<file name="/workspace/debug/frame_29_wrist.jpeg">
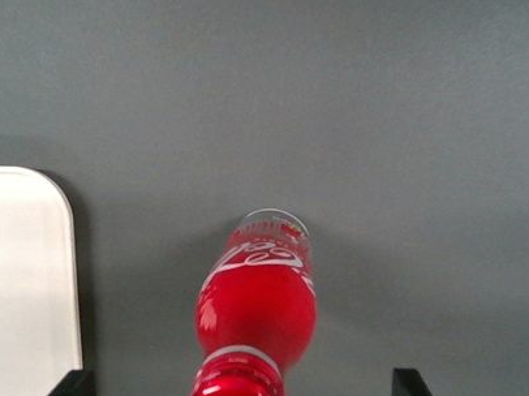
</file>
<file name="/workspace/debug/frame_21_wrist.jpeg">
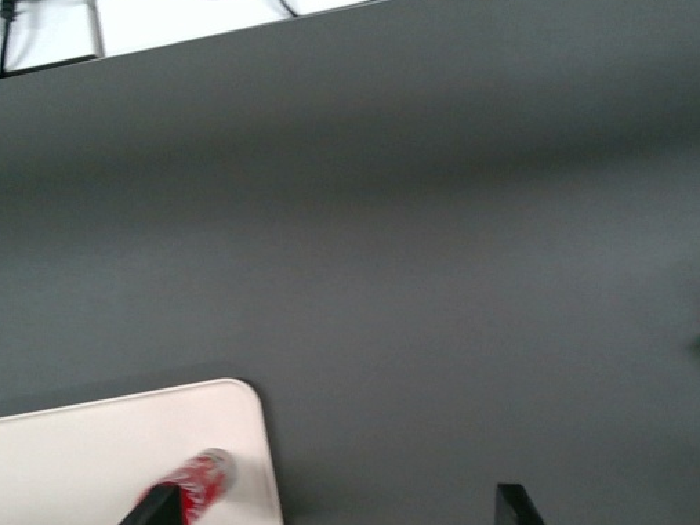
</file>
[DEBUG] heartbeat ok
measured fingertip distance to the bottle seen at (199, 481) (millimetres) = 370
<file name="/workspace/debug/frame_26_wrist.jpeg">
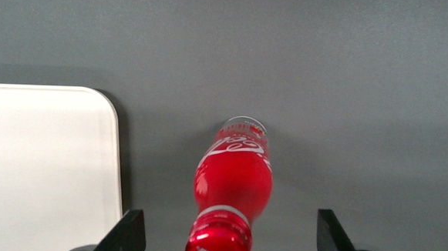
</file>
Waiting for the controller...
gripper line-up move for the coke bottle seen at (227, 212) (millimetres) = 1 to the right; 10 up
